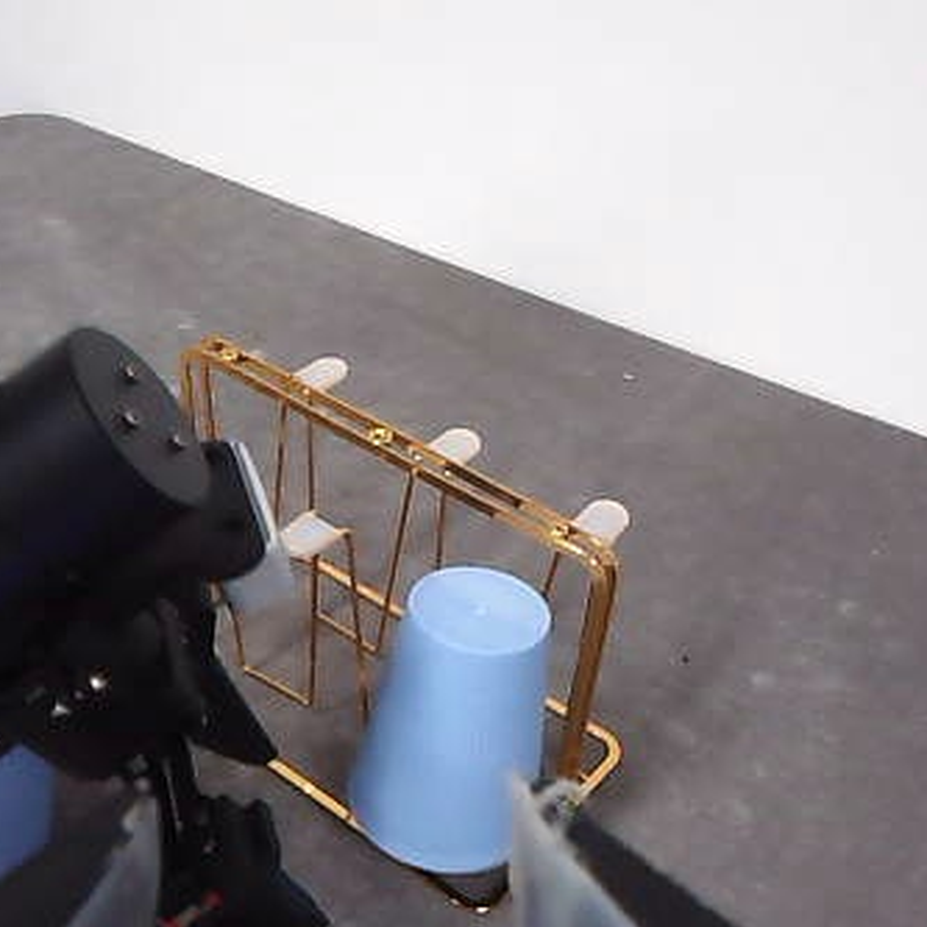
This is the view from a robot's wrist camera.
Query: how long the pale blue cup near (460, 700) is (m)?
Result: 0.126
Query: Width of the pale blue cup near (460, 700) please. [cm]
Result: 6.7
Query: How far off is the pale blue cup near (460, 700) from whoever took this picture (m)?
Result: 0.469
